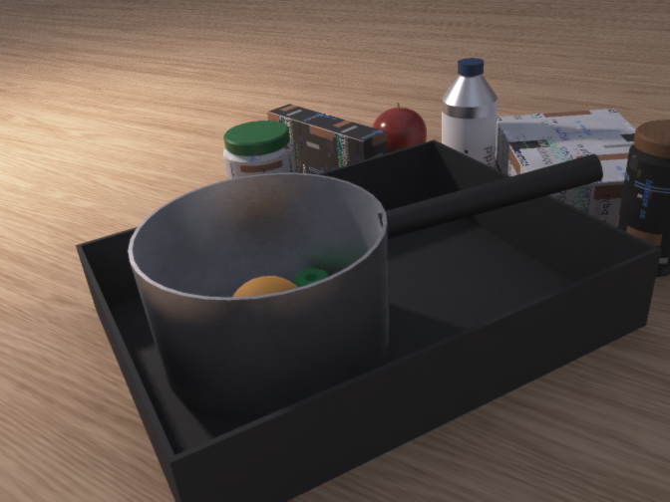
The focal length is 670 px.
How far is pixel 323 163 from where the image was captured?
82.6 cm

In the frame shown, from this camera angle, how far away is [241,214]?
0.616 metres

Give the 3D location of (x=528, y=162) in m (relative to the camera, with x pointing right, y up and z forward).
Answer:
(0.211, 0.096, 0.728)

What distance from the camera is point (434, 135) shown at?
3.177ft

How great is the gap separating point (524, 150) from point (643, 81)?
19.09 inches

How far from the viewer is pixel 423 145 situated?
74.9cm

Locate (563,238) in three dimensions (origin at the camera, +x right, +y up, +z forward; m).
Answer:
(0.210, 0.011, 0.614)

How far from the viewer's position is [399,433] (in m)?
0.464

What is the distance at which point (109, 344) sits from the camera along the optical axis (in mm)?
598

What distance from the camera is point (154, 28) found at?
179.4cm

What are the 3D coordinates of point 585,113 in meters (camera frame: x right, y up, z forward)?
(0.316, 0.174, 0.844)

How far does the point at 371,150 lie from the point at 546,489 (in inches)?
17.43

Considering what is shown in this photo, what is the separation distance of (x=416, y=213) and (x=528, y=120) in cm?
39.4

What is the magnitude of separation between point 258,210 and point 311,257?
6.8 centimetres

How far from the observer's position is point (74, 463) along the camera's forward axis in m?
0.478

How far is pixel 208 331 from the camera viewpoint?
1.483 feet

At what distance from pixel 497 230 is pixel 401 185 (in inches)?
4.83
